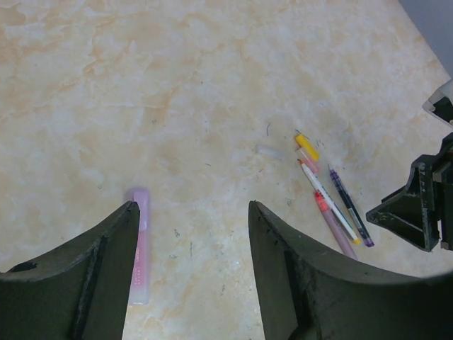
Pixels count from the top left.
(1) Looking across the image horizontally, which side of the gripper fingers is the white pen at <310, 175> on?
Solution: Right
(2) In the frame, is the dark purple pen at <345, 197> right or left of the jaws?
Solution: Right
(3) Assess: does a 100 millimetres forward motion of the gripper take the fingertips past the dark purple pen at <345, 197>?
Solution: No
